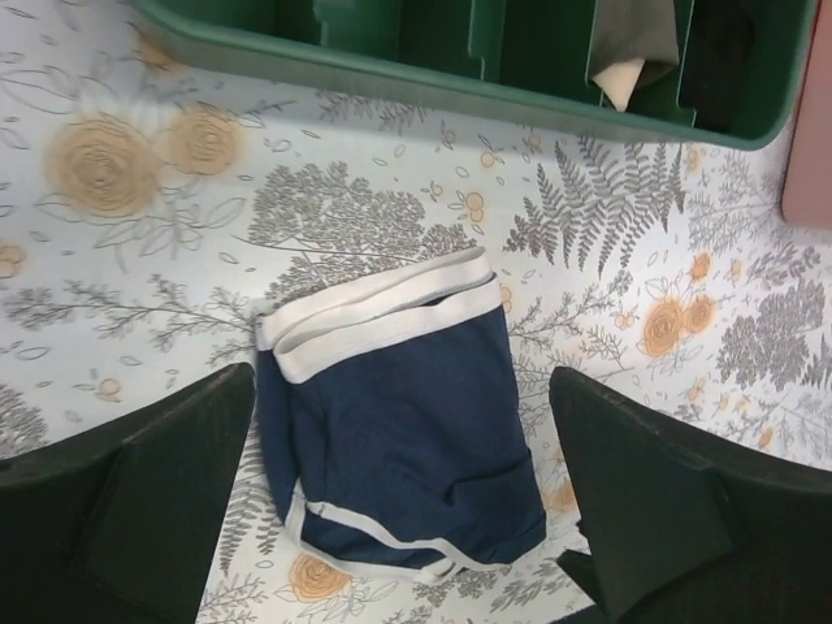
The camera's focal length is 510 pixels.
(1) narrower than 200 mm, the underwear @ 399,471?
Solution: Yes
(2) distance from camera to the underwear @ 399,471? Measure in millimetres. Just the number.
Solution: 280
